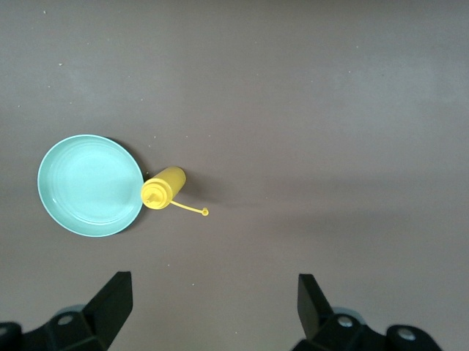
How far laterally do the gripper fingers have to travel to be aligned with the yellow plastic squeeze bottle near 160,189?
10 centimetres to the left
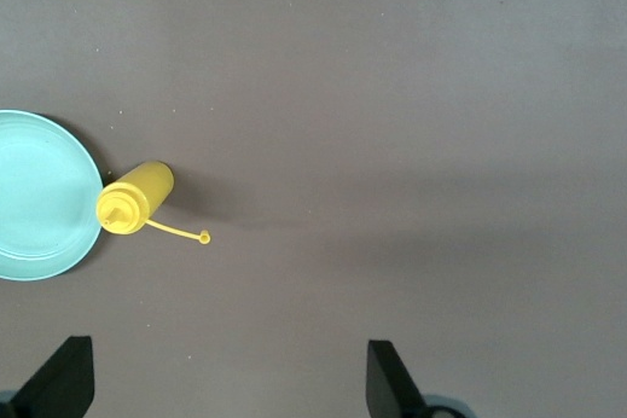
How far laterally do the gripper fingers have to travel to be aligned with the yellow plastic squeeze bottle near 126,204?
11 centimetres to the left
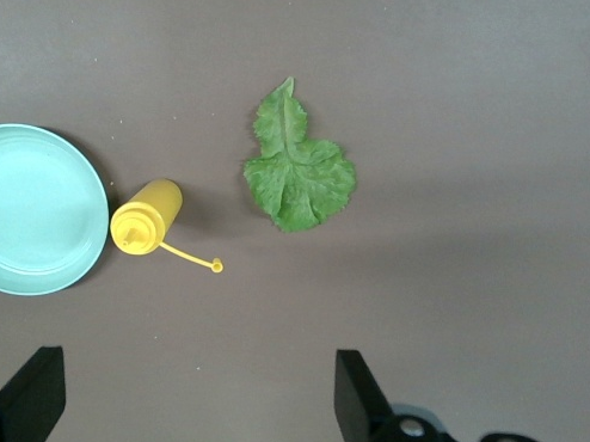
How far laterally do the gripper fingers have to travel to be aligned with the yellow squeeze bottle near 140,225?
7 centimetres to the left
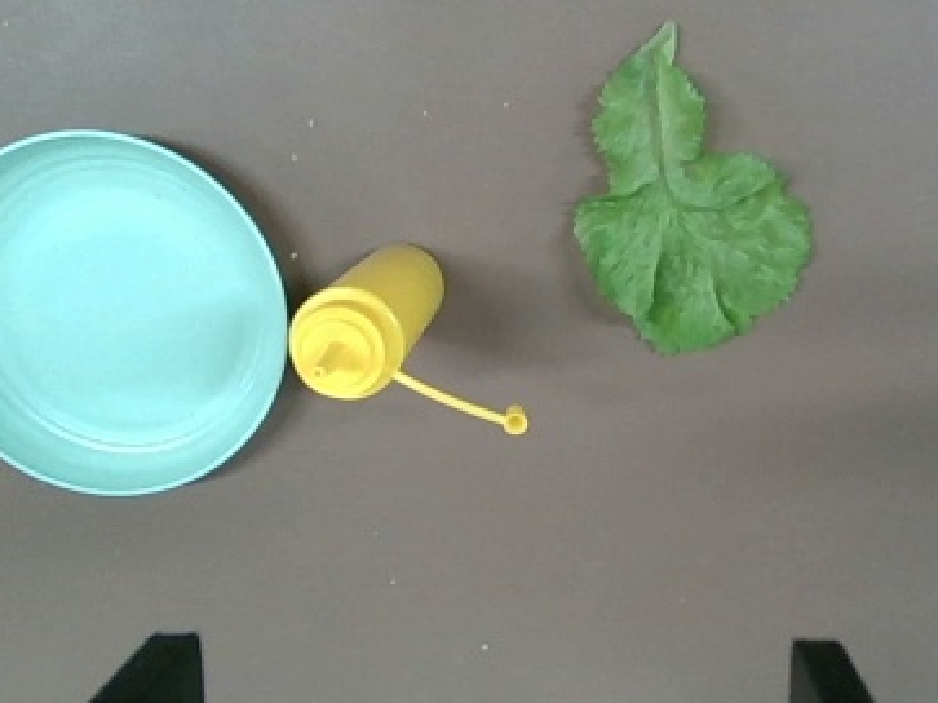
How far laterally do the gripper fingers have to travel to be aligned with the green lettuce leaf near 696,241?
8 centimetres to the right
